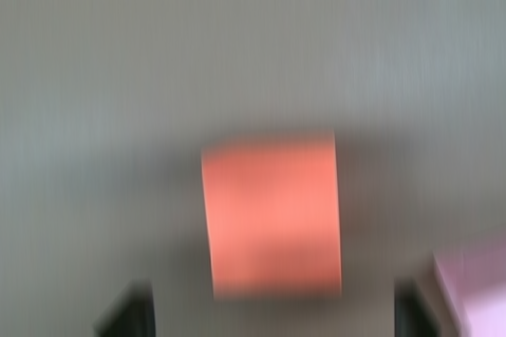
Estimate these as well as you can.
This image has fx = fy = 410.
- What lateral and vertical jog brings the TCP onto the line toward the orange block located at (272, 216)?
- Left 2 mm / up 26 mm
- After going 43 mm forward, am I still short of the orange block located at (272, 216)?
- No
